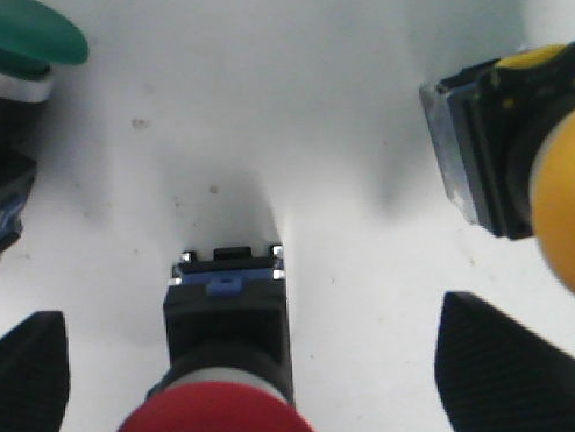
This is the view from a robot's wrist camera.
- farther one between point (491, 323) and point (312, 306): point (312, 306)
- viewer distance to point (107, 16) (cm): 15
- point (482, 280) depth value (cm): 17
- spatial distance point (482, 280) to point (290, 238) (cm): 6
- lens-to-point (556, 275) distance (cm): 9
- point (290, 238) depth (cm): 16
